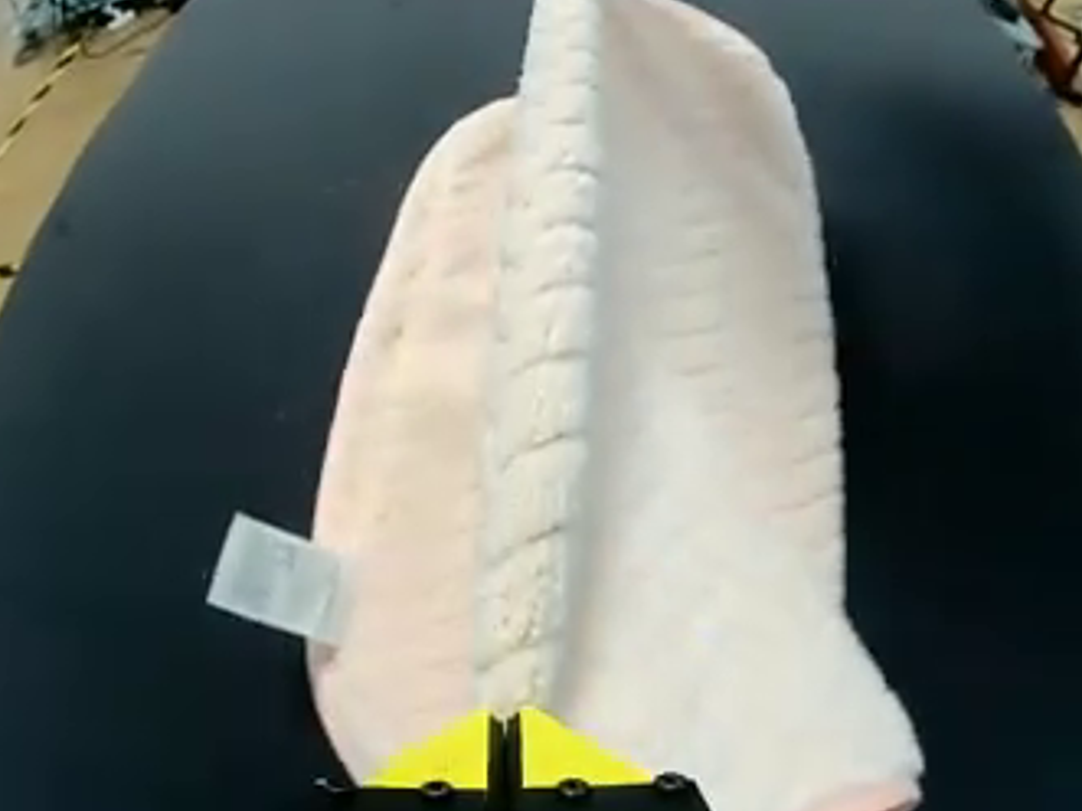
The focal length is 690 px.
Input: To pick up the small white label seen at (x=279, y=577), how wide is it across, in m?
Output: 0.034 m
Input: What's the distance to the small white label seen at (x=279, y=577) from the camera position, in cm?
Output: 23.6 cm
